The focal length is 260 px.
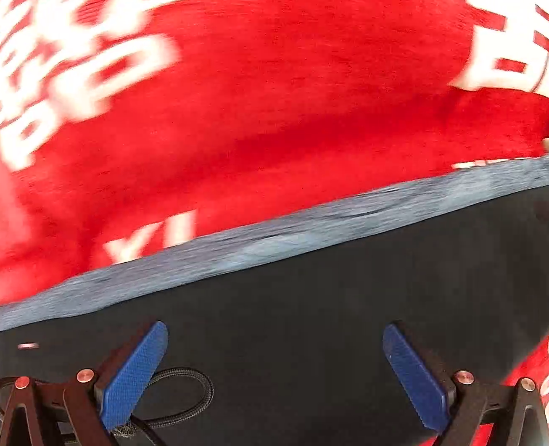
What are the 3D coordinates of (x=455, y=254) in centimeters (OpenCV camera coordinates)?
(11.7, 1.7, 13.7)

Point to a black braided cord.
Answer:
(209, 389)

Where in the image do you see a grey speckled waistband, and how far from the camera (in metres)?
(271, 241), 0.158 metres

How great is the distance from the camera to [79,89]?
97mm

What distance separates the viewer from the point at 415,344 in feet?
0.253

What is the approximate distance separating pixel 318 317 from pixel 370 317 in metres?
0.030

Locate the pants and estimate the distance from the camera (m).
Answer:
[313, 316], 0.137 m

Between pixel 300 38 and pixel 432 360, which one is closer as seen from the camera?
pixel 432 360

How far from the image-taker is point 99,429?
1.46 inches

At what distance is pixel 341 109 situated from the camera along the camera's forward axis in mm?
172

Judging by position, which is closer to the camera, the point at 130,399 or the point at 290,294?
the point at 130,399

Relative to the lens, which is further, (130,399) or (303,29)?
(303,29)

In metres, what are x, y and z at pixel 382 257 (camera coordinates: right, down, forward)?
(0.064, 0.019, 0.144)

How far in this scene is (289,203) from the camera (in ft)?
0.577

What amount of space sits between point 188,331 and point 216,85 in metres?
0.148

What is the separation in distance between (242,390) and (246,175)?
14.6cm

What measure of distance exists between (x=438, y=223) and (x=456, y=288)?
0.144 feet

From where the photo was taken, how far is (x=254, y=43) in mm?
113

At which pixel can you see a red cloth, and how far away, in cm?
(271, 98), 15.2 cm

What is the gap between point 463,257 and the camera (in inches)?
5.33

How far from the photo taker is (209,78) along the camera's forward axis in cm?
12.7
